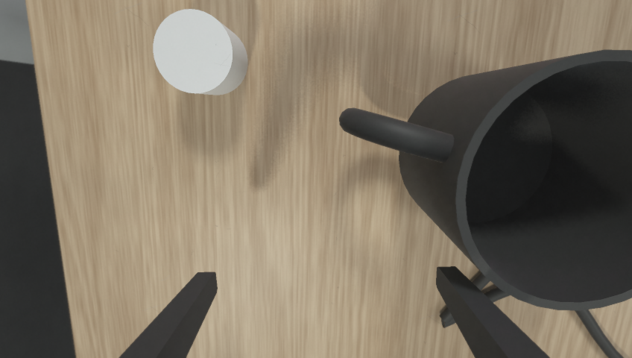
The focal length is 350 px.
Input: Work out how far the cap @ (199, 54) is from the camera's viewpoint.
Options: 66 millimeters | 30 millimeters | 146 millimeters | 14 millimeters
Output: 146 millimeters
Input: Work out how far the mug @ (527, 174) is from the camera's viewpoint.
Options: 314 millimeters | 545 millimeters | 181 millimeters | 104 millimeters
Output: 181 millimeters
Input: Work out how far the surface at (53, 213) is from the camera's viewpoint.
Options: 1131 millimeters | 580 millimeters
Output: 580 millimeters
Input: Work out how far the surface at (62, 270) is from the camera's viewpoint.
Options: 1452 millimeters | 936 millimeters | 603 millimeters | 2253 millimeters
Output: 603 millimeters
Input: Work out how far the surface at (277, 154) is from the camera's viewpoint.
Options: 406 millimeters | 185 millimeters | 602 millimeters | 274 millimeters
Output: 185 millimeters
